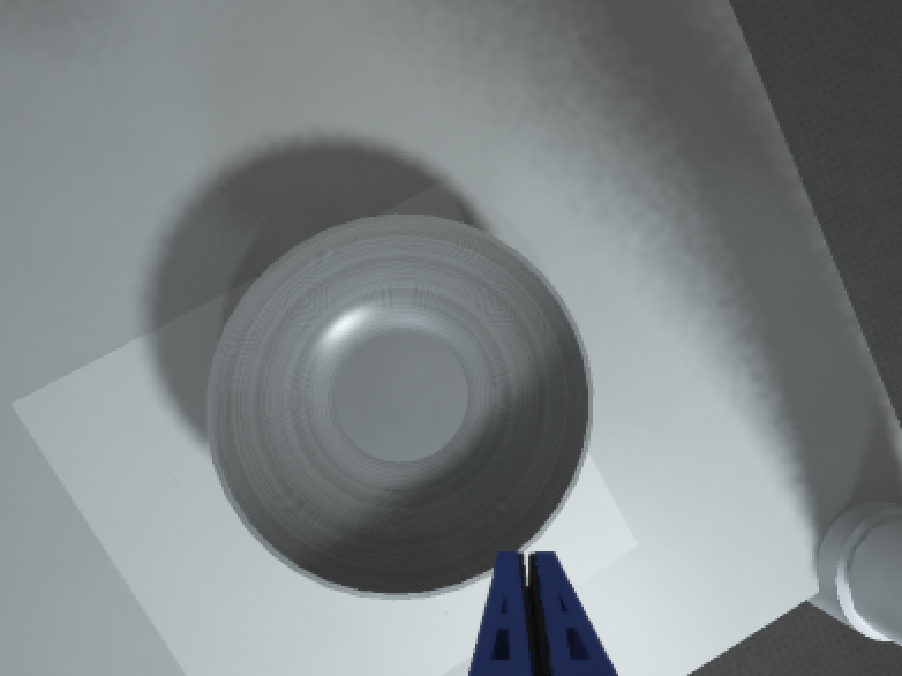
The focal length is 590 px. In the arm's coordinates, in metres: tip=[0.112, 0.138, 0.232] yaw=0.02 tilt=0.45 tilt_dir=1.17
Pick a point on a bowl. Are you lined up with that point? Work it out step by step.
Bowl: at (400, 407)
Going straight down, the gripper lands at: (416, 420)
Offset right in the image ≈ -0.010 m
Offset up in the image ≈ 0.008 m
Image right, in the arm's axes = (cos(yaw), sin(yaw)) = (cos(0.02), sin(0.02)) = (1.000, 0.020)
Image up, in the arm's axes = (-sin(yaw), cos(yaw)) = (-0.020, 1.000)
Move = offset right × image right + offset up × image up = -0.010 × (1.000, 0.020) + 0.008 × (-0.020, 1.000) = (-0.010, 0.008) m
New position = tip + move = (0.112, 0.138) + (-0.010, 0.008) = (0.102, 0.146) m
Length of the move = √((-0.010)² + 0.008²) = 0.013 m
Lined up (within 0.02 m)? 0.013 < 0.02, so yes
